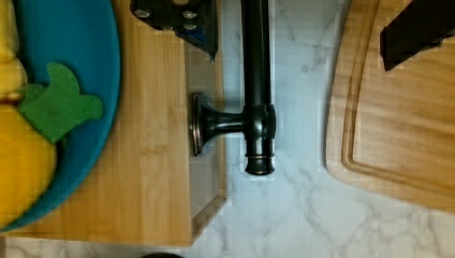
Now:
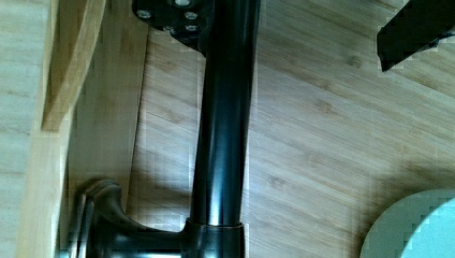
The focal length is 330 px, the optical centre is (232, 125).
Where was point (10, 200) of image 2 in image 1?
[368, 113]
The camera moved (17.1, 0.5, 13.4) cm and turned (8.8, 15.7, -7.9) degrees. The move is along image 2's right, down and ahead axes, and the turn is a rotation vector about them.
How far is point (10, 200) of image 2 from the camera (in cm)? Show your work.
Match in image 1: (368, 113)
Lens distortion: small
Without the rotation = (368, 113) rotated by (-8.8, -15.7, 7.9) degrees = (269, 175)
Shift in x = 269 - 10 = 259 px
Pixels from centre = 269 - 232 = 37 px
Depth = (focal length · move right - pixels from centre · move ahead) / shift = (330 · 17.1 - 37 · 13.4) / 259 = (5643 - 495.8) / 259 = 5147.2 / 259 = 19.9 cm
